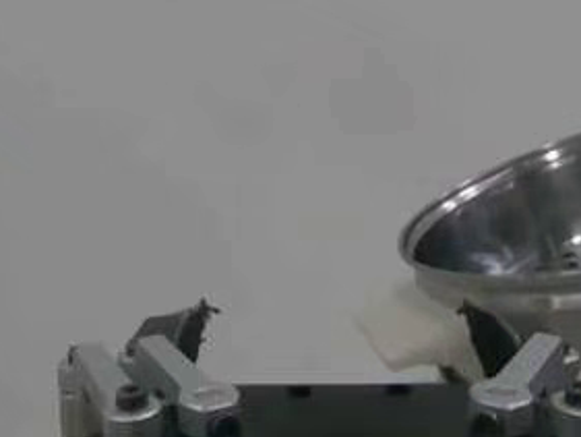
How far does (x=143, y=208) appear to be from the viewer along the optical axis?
610mm

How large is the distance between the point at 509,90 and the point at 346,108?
164 millimetres

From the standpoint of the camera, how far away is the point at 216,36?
0.593 m

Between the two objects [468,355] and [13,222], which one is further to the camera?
[13,222]

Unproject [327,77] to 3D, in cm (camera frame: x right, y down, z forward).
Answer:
(3.4, -12.9, 61.5)

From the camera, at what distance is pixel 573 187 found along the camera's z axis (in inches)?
18.64

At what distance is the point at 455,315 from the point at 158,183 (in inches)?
13.77

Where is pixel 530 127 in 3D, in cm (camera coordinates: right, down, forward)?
(23.6, -9.0, 65.9)

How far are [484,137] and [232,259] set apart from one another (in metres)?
0.268

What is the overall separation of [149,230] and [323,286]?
0.554ft

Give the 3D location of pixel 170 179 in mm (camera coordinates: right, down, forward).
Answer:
(-107, -36, 609)

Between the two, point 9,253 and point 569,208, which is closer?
point 569,208

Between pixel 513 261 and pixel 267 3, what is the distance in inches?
12.23

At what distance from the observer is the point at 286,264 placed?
2.096ft

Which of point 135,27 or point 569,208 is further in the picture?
point 135,27

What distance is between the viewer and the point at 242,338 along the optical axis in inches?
25.39

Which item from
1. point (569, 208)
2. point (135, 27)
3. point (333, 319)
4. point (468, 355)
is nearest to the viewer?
point (468, 355)

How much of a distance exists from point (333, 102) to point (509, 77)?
0.578 ft

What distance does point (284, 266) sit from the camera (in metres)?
0.639

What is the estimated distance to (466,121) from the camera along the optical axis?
64.4cm

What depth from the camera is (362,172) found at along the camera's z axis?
635 mm

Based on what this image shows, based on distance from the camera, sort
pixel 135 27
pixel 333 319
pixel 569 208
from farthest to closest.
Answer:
1. pixel 333 319
2. pixel 135 27
3. pixel 569 208

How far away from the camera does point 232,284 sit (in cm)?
63.4
